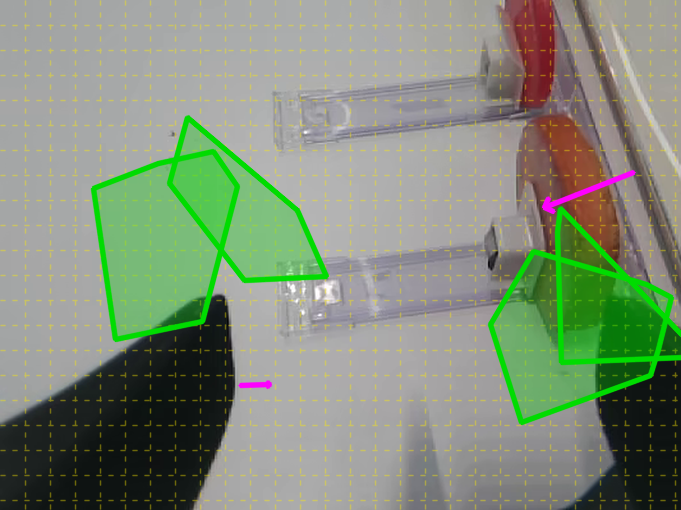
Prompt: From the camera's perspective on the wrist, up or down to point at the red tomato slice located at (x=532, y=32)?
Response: up

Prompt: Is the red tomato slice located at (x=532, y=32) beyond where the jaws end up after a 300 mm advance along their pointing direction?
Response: no

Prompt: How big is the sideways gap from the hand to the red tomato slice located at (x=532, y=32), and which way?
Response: 65 mm to the right

